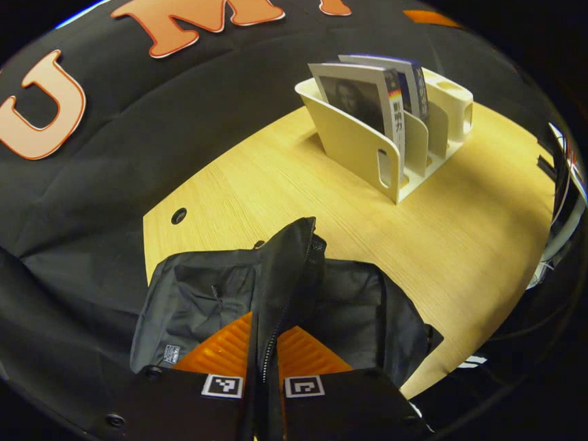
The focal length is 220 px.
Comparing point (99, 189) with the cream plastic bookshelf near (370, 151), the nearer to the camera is the cream plastic bookshelf near (370, 151).
